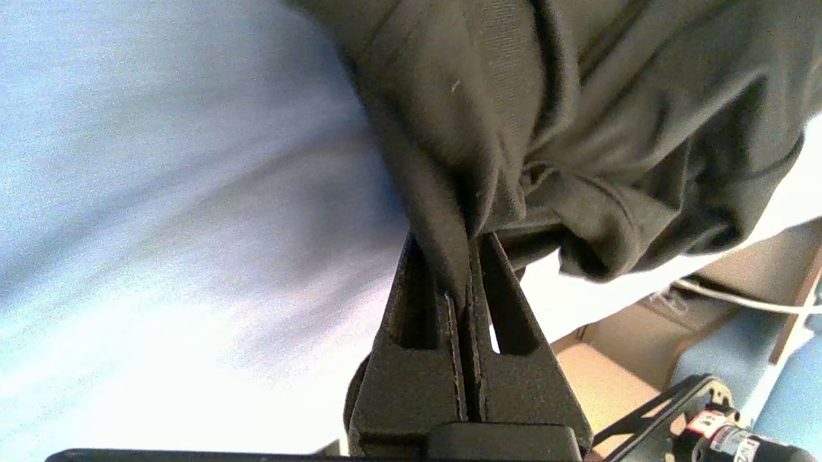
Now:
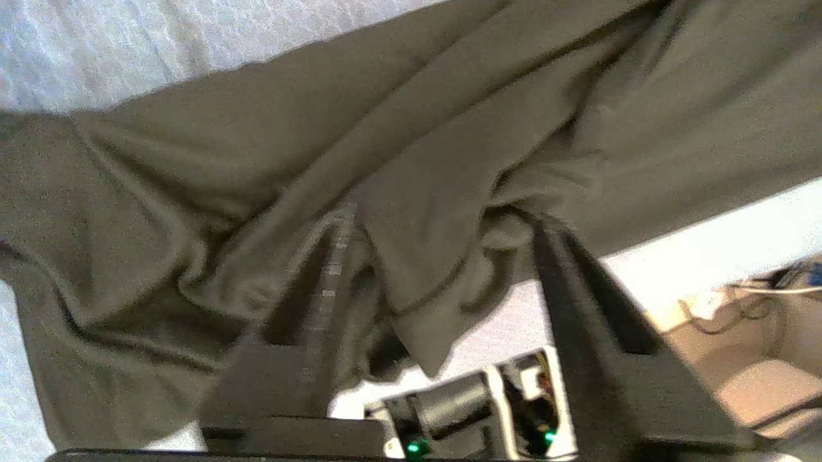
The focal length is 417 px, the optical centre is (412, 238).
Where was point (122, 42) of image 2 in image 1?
out of view
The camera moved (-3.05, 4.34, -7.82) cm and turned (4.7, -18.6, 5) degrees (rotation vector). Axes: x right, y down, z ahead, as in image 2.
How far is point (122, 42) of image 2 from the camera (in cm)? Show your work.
Match in image 1: out of view, so can't triangulate
Depth by eye ≈ 16.2 cm
